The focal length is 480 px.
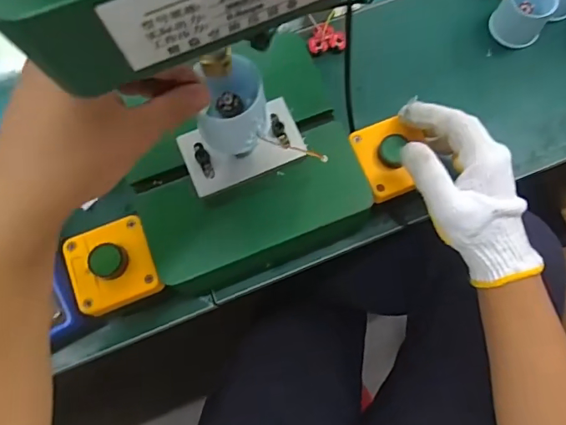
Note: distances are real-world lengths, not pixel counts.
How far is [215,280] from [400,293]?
0.679ft

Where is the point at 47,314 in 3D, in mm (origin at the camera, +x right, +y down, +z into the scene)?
(-145, 63, 314)

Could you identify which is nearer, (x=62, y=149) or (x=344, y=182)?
(x=62, y=149)

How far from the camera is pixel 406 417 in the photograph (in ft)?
1.672

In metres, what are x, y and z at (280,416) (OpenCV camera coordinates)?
(-0.001, 0.240, 0.572)

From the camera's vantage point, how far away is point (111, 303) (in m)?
0.409

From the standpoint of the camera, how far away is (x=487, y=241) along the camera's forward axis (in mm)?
388

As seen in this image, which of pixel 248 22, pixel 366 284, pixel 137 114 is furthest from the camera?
pixel 366 284

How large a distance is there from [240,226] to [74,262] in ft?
0.457

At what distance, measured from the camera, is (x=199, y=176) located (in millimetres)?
417

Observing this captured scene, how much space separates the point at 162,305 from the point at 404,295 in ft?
0.834

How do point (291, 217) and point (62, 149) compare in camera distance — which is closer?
point (62, 149)

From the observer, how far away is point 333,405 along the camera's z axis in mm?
565

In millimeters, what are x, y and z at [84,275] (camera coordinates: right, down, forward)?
(-162, 52, 415)

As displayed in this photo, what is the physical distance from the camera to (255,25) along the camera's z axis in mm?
175

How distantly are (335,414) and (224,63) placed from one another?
42.9cm

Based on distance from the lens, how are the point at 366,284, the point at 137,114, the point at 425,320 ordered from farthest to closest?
the point at 366,284, the point at 425,320, the point at 137,114

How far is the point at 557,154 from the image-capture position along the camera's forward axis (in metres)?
0.482

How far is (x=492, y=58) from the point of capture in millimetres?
517

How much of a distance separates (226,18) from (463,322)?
428 mm

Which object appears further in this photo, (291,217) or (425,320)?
(425,320)

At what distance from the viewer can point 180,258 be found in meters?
0.415

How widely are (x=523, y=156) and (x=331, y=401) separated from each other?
352mm
